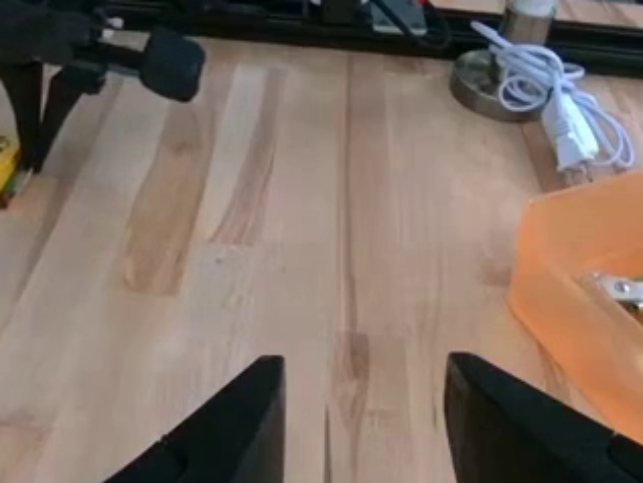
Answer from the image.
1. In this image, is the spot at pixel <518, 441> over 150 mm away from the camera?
No
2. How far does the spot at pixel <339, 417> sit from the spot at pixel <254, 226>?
152 mm
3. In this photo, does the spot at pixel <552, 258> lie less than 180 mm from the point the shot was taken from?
No
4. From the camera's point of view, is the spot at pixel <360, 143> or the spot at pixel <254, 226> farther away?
The spot at pixel <360, 143>
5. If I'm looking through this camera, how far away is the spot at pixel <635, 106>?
596 mm
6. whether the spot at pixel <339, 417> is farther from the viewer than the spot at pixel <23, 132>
No
